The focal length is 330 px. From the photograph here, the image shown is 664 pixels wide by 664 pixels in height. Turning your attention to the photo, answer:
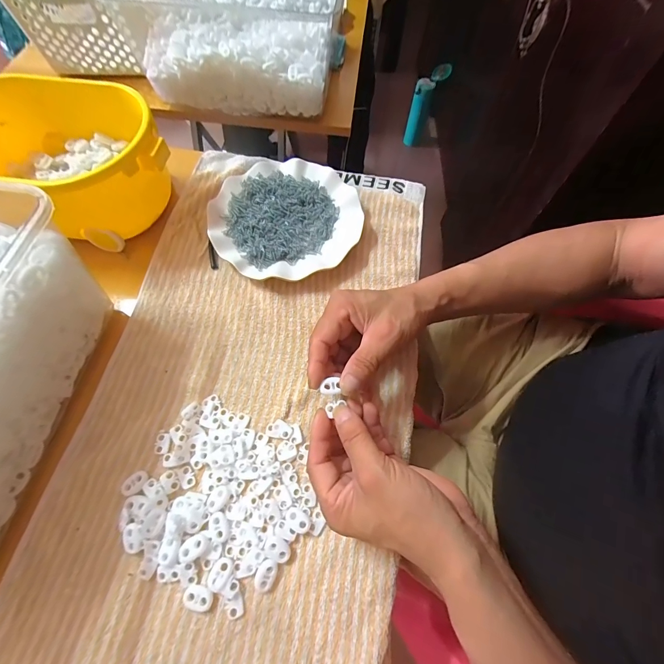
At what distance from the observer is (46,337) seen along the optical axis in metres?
0.271

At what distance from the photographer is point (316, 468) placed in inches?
10.05

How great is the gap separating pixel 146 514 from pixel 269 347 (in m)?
0.178

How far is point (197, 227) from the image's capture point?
0.414 m

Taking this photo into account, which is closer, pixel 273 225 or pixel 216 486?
pixel 216 486

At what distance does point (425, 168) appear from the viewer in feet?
4.474

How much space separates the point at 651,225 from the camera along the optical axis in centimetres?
30.7

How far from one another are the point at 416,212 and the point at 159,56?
42.6cm

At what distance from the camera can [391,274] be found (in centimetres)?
38.4

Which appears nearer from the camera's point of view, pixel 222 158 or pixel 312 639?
pixel 312 639

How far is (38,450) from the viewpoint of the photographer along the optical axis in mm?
283

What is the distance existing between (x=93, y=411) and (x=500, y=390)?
443mm

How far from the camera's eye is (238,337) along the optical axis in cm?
35.1

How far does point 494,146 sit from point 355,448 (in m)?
1.408

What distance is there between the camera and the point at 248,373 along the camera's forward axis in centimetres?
33.7

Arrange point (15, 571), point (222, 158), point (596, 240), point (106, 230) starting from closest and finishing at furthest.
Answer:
point (15, 571) < point (596, 240) < point (106, 230) < point (222, 158)

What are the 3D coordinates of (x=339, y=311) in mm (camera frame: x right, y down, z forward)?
(6, -17, 281)

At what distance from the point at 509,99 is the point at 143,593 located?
4.881 feet

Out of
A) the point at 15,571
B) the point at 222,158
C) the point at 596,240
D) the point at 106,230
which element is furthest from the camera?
the point at 222,158

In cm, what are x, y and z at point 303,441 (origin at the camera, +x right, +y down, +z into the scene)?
(-2.6, 10.2, 30.5)

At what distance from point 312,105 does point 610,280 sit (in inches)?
17.77

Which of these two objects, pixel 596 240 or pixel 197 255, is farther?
pixel 197 255

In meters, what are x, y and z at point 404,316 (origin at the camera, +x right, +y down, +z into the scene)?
(0.061, -0.013, 0.275)
